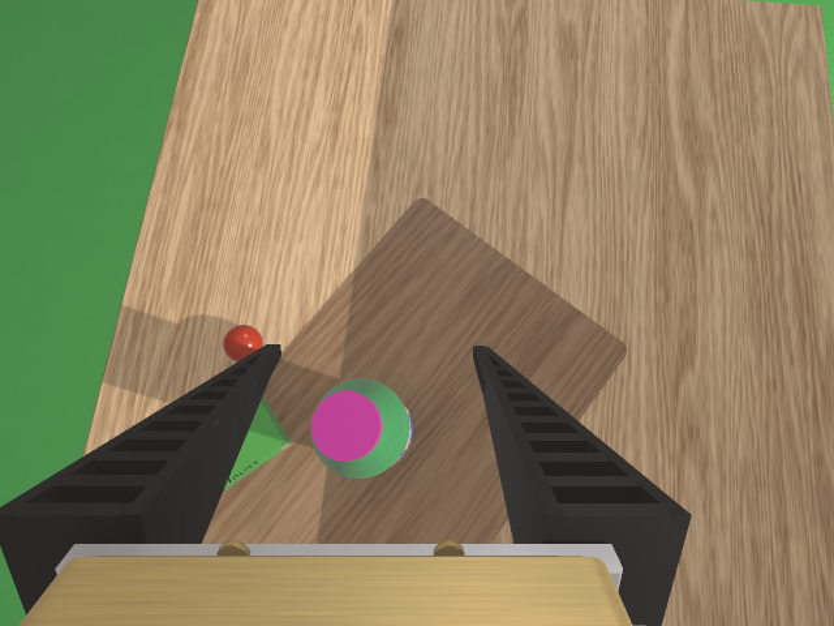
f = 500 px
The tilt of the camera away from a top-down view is 14°.
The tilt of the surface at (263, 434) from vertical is 90°.
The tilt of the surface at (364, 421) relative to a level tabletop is 0°.
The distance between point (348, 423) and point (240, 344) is 17 centimeters.
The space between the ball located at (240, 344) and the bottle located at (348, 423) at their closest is 8 centimeters.
